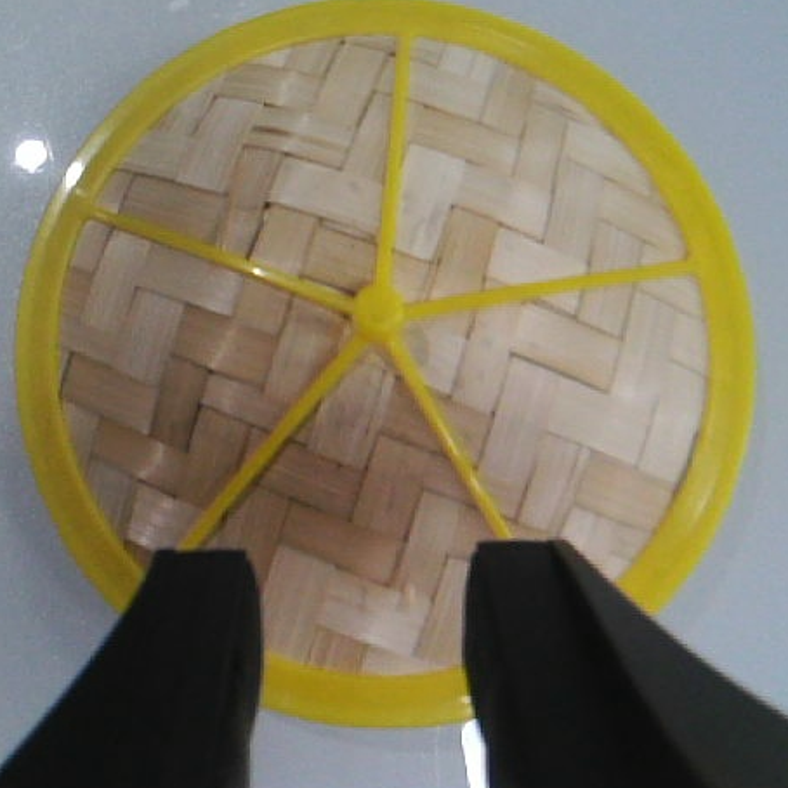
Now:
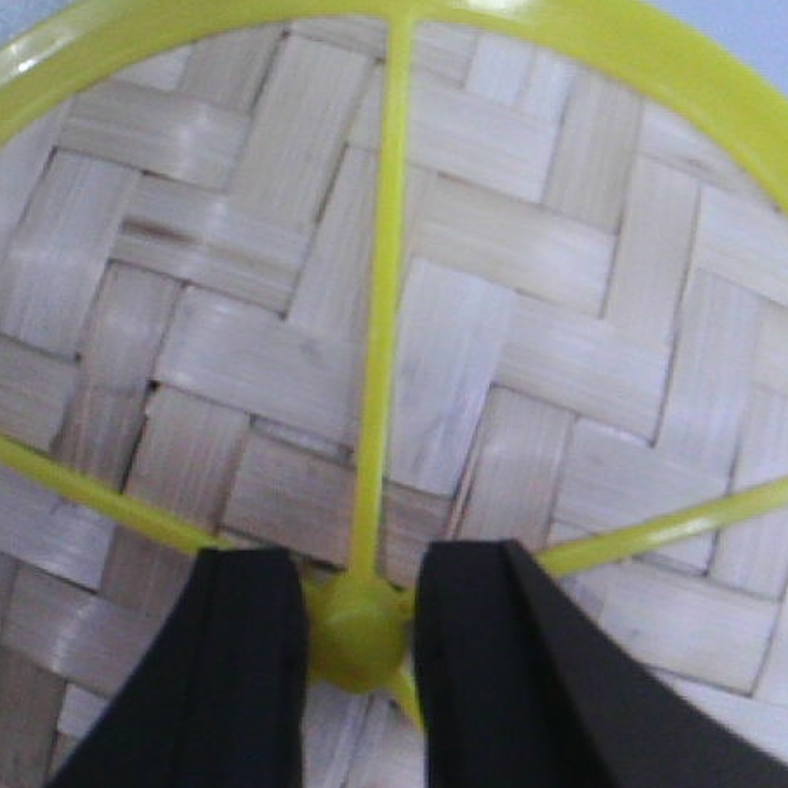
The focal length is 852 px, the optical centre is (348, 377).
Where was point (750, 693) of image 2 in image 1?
[606, 391]
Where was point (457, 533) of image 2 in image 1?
[434, 280]
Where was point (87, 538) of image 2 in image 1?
[227, 287]
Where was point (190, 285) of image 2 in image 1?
[288, 155]
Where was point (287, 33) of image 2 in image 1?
[343, 42]
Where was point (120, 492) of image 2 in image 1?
[247, 258]
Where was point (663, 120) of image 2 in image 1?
[547, 87]
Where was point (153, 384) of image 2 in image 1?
[267, 204]
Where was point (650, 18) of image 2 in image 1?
[539, 39]
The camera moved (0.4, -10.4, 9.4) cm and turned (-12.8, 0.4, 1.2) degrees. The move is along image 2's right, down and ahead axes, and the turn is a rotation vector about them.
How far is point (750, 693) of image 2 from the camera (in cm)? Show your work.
In image 1: (606, 391)
Lens distortion: small
With the camera's turn undone = (606, 391) rotated by (12.8, -0.4, -1.2) degrees = (603, 193)
Disparity in y = 193 − 693 = -500 px
Pixels from centre = 193 − 377 = -184 px
Depth = (focal length × move down − pixels from centre × move ahead) ÷ disparity = (852 × (-10.4) − (-184) × 9.4) ÷ (-500) = (-8860.8 − (-1729.6)) ÷ (-500) = -7131.2 ÷ (-500) = 14.3 cm
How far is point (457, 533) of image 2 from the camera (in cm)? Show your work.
In image 1: (434, 280)
Lens distortion: small
With the camera's turn undone = (434, 280) rotated by (12.8, -0.4, -1.2) degrees = (428, 77)
Disparity in y = 77 − 533 = -456 px
Pixels from centre = 77 − 377 = -300 px
Depth = (focal length × move down − pixels from centre × move ahead) ÷ disparity = (852 × (-10.4) − (-300) × 9.4) ÷ (-456) = (-8860.8 − (-2820)) ÷ (-456) = -6040.8 ÷ (-456) = 13.2 cm
